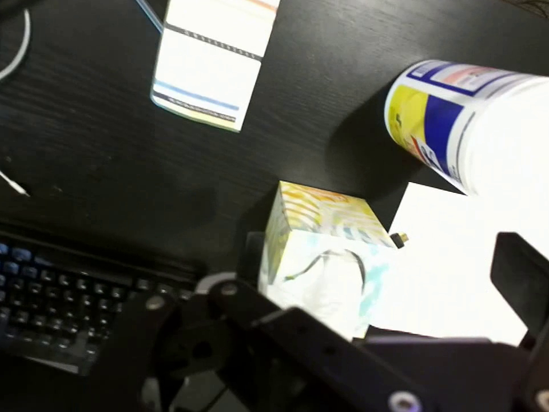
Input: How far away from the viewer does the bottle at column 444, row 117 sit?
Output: About 13.2 inches.
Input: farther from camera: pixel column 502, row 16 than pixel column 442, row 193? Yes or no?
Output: No.
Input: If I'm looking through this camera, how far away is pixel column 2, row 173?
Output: About 18.7 inches.
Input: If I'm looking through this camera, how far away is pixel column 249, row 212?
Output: About 20.1 inches.
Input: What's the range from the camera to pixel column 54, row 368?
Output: About 21.2 inches.
